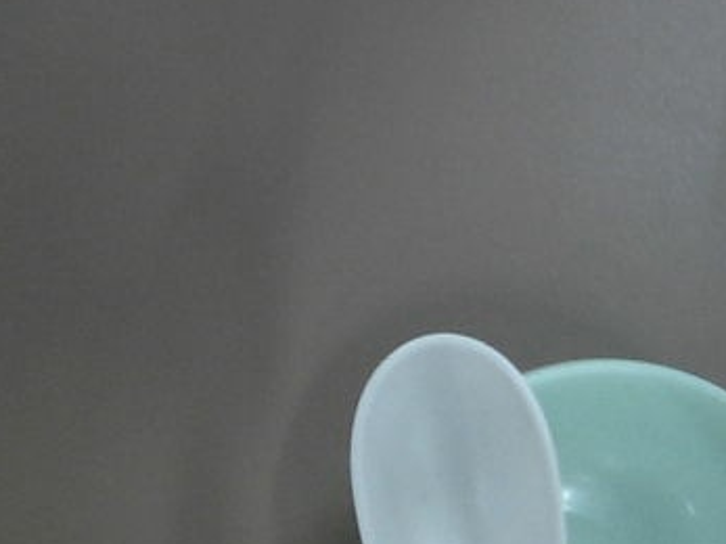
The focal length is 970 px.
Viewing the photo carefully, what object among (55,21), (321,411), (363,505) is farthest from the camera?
(55,21)

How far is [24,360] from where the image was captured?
0.294 meters

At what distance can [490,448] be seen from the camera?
0.191 m

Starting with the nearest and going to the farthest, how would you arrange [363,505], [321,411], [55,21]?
[363,505] < [321,411] < [55,21]

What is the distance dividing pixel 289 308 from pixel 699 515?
5.40 inches

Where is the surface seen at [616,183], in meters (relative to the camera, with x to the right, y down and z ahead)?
(0.087, -0.031, 0.331)

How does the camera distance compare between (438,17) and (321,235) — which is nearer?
(321,235)

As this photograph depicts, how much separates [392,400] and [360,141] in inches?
5.76

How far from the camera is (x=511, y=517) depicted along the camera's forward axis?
181 mm

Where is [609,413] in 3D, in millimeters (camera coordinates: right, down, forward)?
(69, 39, 266)

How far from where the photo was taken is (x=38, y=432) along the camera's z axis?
28.9 centimetres

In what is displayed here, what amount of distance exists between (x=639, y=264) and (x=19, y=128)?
0.205 metres

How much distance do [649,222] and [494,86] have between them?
0.233 ft

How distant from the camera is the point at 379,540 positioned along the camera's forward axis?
0.594 feet

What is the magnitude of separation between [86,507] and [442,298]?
123 millimetres

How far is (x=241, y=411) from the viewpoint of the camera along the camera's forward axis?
297 millimetres

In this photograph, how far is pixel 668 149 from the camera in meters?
0.337

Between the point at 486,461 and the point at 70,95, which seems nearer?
the point at 486,461

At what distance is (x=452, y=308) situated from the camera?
31.2 cm

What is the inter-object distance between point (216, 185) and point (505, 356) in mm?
108

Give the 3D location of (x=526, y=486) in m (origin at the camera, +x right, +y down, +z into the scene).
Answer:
(0.032, 0.042, 0.187)

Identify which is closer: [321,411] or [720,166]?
[321,411]

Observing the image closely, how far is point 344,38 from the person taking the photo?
0.335 m
